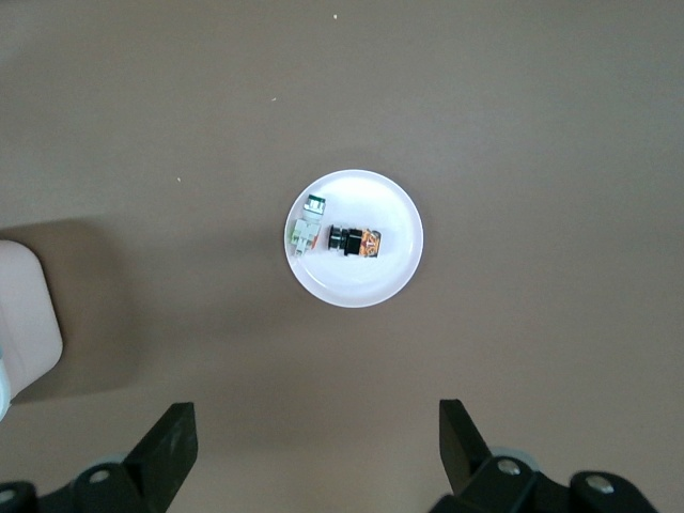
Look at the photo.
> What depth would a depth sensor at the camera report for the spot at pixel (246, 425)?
Somewhere near 61.6 cm.
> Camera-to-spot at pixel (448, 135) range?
That's 54.1 cm.
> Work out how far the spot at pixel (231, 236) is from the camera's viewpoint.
Roughly 57.0 cm.
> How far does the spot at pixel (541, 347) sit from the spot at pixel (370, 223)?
It comes to 30.1 cm.
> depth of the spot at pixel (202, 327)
The spot at pixel (202, 327) sits about 59.2 cm away.
